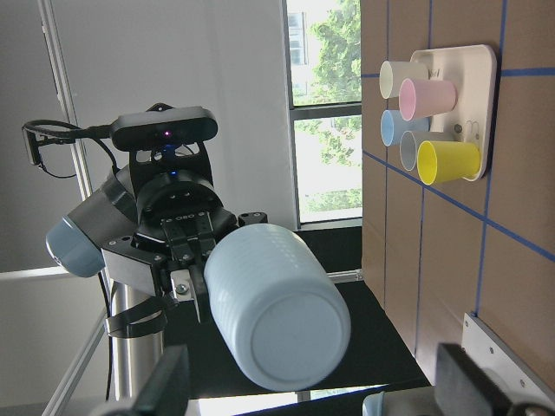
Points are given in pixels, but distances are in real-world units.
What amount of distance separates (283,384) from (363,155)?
1235 mm

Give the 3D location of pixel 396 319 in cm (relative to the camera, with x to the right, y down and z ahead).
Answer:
(34.2, 34.2, 120.1)

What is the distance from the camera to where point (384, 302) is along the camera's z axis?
1305 millimetres

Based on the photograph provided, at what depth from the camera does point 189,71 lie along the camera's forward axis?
7.338 ft

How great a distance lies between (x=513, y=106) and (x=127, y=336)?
64.7cm

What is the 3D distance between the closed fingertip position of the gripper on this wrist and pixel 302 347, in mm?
28

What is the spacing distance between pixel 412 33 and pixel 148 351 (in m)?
0.819

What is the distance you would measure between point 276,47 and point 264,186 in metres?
0.813

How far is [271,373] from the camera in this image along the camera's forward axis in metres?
0.187

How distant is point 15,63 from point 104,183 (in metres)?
2.275

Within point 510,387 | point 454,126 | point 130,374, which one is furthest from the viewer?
point 454,126

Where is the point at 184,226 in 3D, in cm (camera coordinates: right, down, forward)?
(-7.6, 1.6, 30.9)

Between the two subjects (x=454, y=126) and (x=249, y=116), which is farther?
(x=249, y=116)

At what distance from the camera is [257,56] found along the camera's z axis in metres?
2.246

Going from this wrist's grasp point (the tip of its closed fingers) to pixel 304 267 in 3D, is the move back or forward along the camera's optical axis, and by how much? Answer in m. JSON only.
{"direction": "forward", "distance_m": 0.038}

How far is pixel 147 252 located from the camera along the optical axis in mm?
278

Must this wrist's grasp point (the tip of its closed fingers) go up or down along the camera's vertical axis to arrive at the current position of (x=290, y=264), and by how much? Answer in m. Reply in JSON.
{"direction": "up", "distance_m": 0.031}

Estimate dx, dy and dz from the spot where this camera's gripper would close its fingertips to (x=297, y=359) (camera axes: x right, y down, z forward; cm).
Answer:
(-0.4, 1.2, 2.7)

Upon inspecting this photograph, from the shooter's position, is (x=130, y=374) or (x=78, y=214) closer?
(x=78, y=214)

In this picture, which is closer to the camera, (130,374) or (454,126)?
(130,374)

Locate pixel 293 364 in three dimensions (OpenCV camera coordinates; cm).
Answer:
(0.5, 7.4, 18.7)

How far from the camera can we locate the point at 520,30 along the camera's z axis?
0.547 meters

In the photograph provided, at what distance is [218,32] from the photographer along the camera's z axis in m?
2.185

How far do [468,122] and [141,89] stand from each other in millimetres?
1974

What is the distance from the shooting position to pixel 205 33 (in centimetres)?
217.9

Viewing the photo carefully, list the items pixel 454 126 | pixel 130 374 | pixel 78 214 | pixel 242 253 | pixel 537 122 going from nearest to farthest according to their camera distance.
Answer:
pixel 242 253
pixel 78 214
pixel 537 122
pixel 130 374
pixel 454 126

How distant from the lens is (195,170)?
0.370 meters
